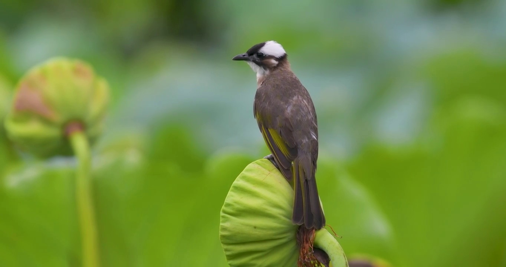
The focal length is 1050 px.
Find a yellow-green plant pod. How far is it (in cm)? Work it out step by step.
Location: (56, 106)
Opposite edges: (14, 140), (96, 75)
Size in the image = √((96 − 14)² + (140 − 75)²) = 105 px
Actual size ≈ 10.0 cm
Depth = focal length × actual size / size in the image = 1050 × 10.0 / 105 = 100.0 cm
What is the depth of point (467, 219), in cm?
129.3
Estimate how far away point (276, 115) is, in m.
0.85
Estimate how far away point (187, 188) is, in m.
1.09
